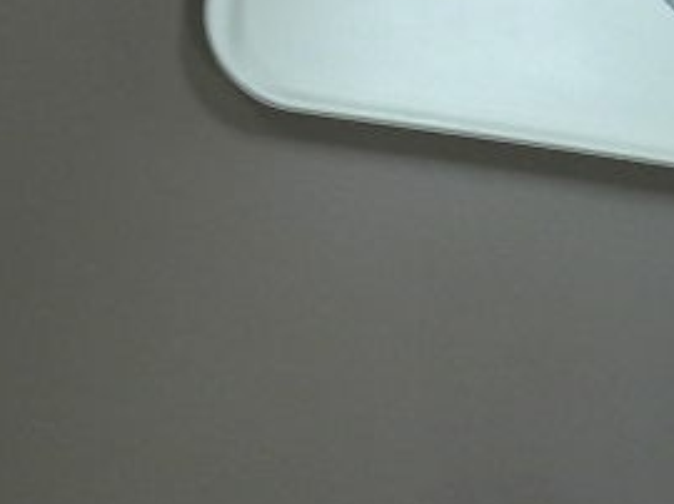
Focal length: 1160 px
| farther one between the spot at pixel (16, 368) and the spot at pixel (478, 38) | spot at pixel (478, 38) |
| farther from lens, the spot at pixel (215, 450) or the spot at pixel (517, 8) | spot at pixel (517, 8) |
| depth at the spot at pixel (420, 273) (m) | 0.42 |
